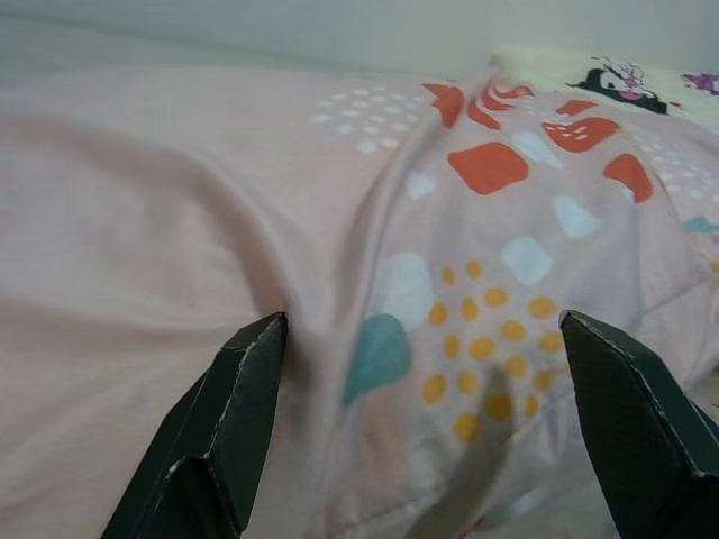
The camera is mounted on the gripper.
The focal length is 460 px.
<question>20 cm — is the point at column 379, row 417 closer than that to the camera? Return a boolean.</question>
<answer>true</answer>
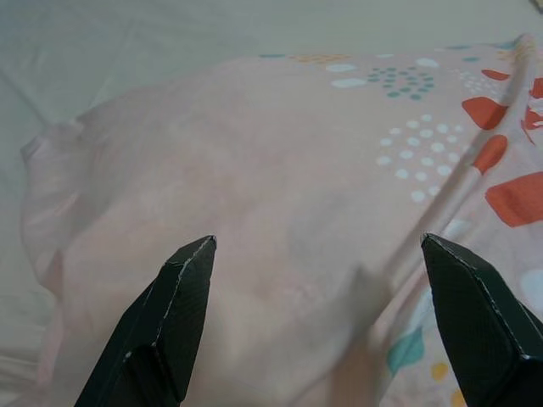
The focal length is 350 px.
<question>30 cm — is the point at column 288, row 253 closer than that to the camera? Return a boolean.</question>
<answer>true</answer>
